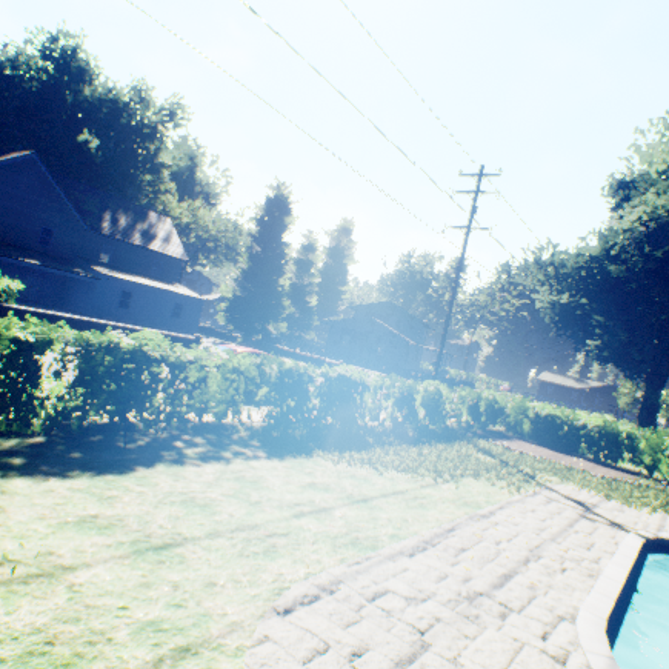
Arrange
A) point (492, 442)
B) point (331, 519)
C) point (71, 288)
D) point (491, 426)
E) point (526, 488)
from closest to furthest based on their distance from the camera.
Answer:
point (331, 519) → point (526, 488) → point (492, 442) → point (491, 426) → point (71, 288)

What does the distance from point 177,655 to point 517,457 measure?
15.5 metres

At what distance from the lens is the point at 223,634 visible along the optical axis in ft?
14.1

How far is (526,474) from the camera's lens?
47.5ft

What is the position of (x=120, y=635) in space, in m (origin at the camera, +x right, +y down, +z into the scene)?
(-1.64, 2.34, 4.03)

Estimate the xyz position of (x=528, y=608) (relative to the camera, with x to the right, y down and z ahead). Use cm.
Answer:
(236, 330, 595)

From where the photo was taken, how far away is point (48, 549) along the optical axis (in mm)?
5038

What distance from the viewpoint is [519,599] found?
6152 mm

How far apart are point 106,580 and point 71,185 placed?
49020 millimetres

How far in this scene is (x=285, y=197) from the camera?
45533mm

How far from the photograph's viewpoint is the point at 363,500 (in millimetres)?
8716

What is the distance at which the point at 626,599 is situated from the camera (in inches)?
377

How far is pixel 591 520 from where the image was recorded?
1087 cm

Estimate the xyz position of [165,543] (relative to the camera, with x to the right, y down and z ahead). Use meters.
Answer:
(-1.85, 2.30, 5.66)

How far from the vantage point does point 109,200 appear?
4848 cm

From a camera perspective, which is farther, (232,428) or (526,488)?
(526,488)

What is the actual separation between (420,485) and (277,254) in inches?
1445

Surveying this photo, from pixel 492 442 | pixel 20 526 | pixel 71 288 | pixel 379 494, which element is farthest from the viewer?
pixel 71 288

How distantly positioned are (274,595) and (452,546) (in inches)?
134

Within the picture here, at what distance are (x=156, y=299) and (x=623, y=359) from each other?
37.9 meters

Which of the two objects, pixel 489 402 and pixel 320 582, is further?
pixel 489 402

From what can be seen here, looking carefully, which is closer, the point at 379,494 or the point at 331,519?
the point at 331,519

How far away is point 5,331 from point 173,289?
3938 centimetres
